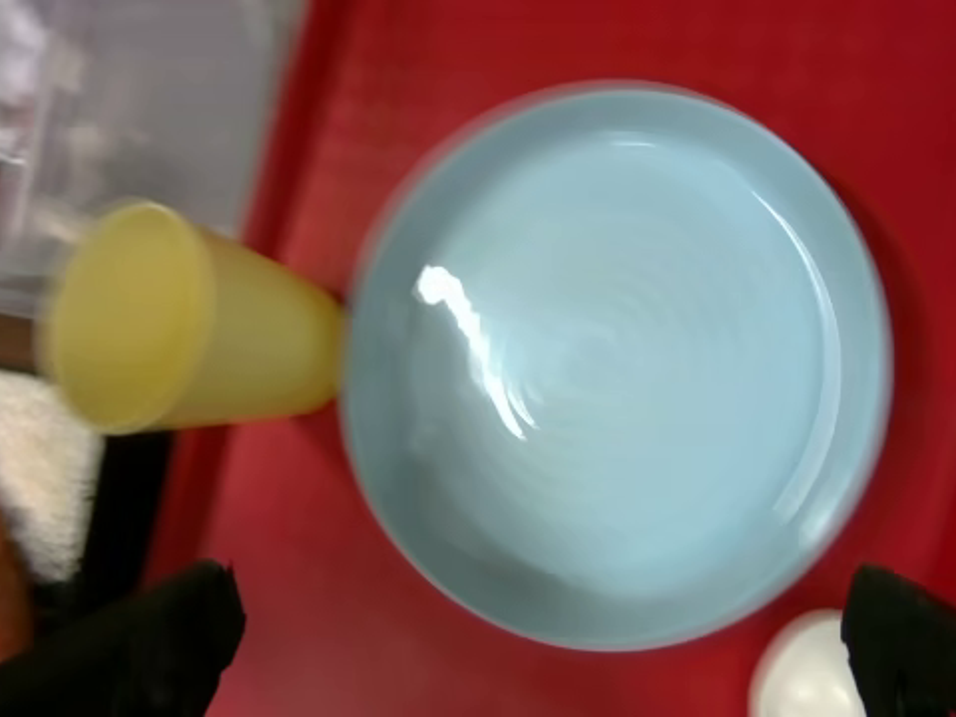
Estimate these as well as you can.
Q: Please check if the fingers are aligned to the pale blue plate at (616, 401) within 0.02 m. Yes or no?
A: no
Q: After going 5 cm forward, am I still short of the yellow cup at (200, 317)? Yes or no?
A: yes
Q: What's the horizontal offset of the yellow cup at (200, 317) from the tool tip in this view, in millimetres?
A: left: 103 mm
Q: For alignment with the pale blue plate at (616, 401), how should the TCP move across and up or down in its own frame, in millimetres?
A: right: 27 mm, down: 37 mm
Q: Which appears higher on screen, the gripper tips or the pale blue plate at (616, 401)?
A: the pale blue plate at (616, 401)
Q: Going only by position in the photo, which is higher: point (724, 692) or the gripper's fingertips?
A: the gripper's fingertips
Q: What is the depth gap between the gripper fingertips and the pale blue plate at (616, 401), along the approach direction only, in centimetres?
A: 12.9 cm
